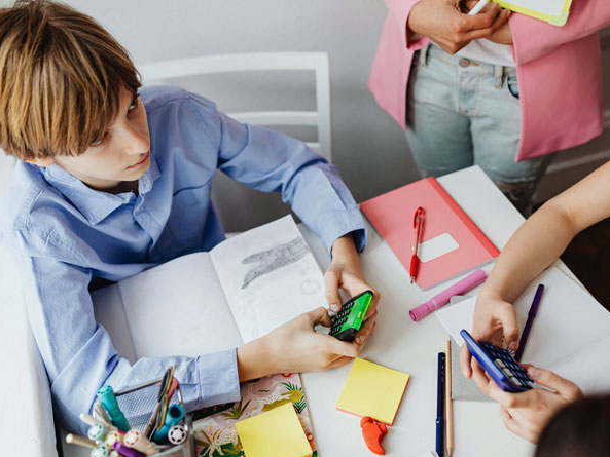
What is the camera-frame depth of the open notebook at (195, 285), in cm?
86.1
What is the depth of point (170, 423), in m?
0.62
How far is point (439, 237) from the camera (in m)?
0.92
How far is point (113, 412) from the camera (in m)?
0.58
